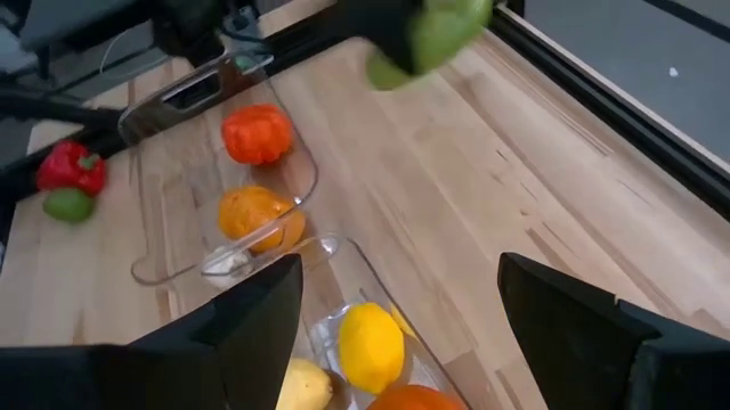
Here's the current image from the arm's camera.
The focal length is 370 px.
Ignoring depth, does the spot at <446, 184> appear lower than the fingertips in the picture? no
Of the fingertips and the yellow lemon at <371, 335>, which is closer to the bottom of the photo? the yellow lemon at <371, 335>
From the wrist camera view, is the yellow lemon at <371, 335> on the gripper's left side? yes
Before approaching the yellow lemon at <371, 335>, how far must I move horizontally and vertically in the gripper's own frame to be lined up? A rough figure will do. 1 cm left, then 13 cm down
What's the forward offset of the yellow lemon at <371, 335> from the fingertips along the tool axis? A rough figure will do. 13 cm
